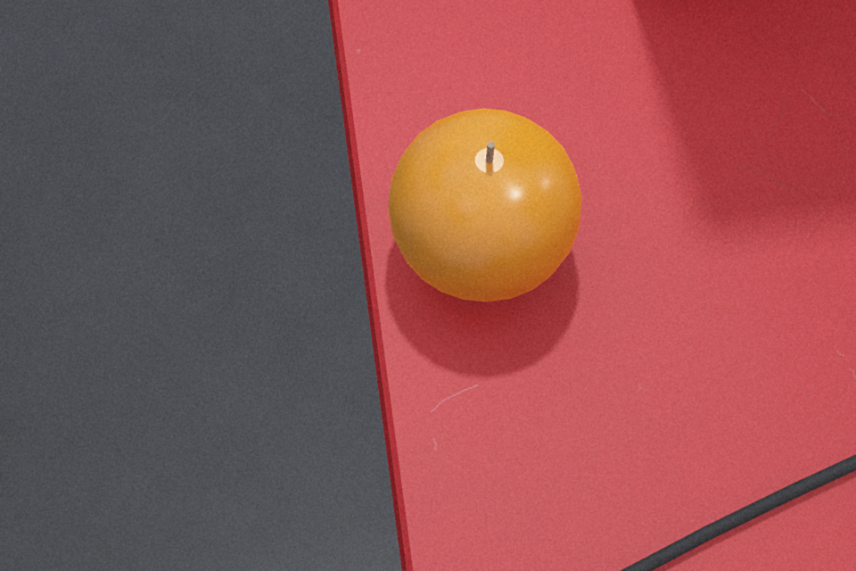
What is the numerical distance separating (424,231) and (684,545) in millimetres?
134

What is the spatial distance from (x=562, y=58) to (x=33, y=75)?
37.81 inches

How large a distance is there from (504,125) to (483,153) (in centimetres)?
1.5

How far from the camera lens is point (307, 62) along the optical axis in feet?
5.837

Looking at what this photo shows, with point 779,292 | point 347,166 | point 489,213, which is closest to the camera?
point 489,213

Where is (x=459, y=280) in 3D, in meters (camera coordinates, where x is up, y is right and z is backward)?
(0.002, 0.011, -0.791)

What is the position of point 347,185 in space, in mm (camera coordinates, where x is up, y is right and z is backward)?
(73, -59, -1732)

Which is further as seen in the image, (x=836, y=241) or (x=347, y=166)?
(x=347, y=166)

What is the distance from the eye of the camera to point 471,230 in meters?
0.779

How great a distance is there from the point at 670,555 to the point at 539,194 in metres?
0.126

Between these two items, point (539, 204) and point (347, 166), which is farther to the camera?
point (347, 166)

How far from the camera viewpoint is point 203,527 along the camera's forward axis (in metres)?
1.608

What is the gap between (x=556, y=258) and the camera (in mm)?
795

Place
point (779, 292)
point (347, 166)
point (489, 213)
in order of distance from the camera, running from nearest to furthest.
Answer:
1. point (489, 213)
2. point (779, 292)
3. point (347, 166)

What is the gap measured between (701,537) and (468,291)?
11.2 centimetres

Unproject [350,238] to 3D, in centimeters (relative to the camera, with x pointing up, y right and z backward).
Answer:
(3.4, -5.5, -171.2)

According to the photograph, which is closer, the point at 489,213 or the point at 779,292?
the point at 489,213

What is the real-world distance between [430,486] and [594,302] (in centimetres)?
9.0

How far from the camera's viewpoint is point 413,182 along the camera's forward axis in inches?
31.05

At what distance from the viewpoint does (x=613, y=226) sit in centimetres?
84.1

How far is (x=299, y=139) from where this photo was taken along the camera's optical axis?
5.736ft

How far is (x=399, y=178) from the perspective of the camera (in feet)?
2.615

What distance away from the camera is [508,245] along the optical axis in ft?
2.561
